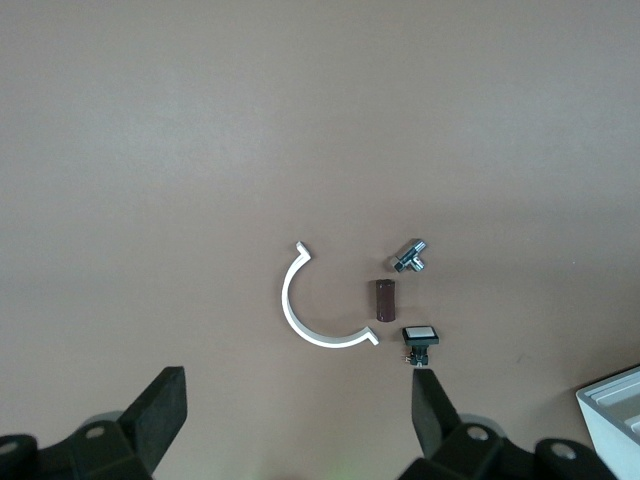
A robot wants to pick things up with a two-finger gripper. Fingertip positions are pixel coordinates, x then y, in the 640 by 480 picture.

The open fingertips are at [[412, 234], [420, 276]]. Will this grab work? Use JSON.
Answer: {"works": true}

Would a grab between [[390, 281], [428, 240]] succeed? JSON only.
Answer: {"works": false, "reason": "blocked"}

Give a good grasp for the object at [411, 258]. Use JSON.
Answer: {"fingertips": [[399, 245], [424, 272]]}

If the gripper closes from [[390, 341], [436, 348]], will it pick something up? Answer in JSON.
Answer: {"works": true}

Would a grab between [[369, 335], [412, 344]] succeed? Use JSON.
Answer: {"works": false, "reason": "finger_hits_object"}

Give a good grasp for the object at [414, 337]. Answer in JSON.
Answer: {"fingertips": [[413, 369], [425, 319]]}

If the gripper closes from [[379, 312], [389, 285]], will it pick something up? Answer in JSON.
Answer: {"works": false, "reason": "too_narrow"}

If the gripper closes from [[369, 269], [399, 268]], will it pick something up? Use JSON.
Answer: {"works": false, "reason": "misses"}

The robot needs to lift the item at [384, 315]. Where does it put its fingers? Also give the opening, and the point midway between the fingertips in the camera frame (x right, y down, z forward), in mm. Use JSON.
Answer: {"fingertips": [[369, 299], [399, 298]], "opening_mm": 47, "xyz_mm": [96, 86, 608]}

